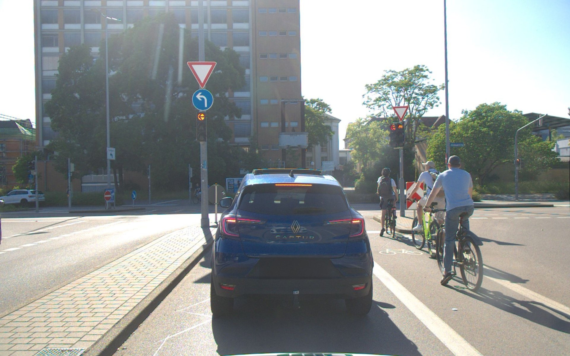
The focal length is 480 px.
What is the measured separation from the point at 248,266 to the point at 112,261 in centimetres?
401

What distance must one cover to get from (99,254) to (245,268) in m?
6.02

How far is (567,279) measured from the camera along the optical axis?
7.33 meters

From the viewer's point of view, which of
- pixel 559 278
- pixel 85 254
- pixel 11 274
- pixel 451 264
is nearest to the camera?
pixel 451 264

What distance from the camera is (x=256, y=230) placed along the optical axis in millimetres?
4844

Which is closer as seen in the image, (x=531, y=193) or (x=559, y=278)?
(x=559, y=278)

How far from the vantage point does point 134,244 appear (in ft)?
36.5

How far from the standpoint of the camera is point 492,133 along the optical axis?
42071 millimetres

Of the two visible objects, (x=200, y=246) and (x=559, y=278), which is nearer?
(x=559, y=278)

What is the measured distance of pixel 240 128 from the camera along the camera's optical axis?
79536 mm

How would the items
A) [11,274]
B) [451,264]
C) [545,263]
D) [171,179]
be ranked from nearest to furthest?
[451,264] < [11,274] < [545,263] < [171,179]

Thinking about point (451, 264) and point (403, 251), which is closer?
point (451, 264)

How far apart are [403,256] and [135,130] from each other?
4473 centimetres

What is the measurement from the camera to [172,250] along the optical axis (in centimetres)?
929

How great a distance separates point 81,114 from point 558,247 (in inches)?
2056

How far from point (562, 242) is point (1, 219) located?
1386cm

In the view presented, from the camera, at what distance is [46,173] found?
65981 mm

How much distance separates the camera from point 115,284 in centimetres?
635

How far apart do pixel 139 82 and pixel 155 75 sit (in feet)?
6.76

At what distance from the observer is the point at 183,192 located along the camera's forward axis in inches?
2152

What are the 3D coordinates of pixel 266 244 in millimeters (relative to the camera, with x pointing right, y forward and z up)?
(-232, 4850, -667)

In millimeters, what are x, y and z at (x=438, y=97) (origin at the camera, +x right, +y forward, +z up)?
(22059, 71082, 11018)

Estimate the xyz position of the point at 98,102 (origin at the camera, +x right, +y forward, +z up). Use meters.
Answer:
(-19.75, 49.47, 7.15)
